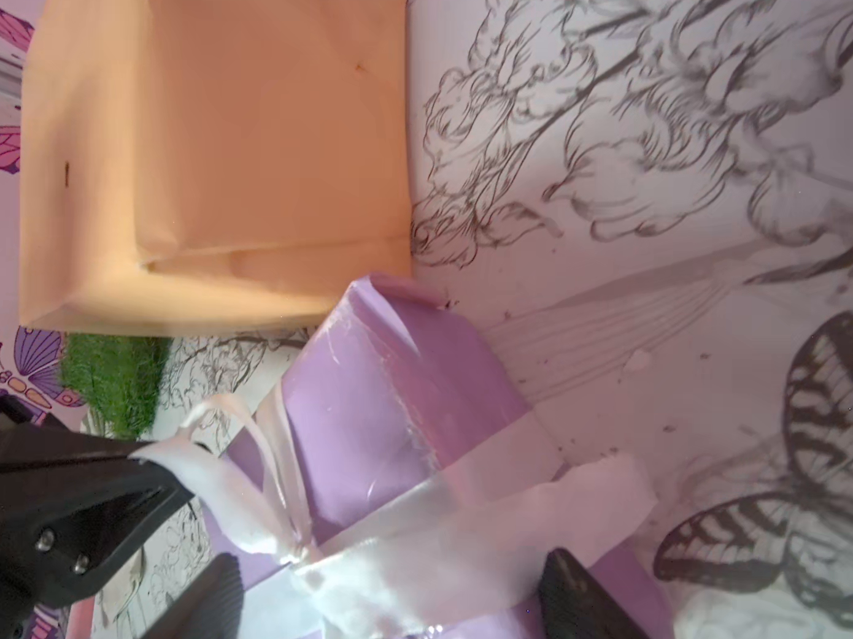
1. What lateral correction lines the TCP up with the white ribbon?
Right 0.4 cm
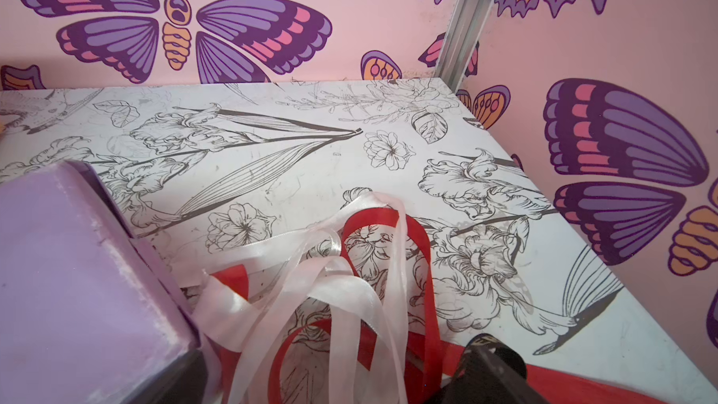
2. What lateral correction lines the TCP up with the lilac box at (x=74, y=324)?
Left 9.1 cm
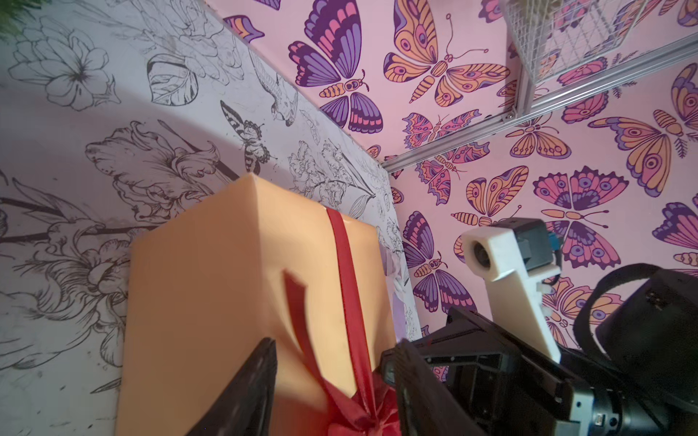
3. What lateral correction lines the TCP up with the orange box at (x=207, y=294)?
Left 7.1 cm
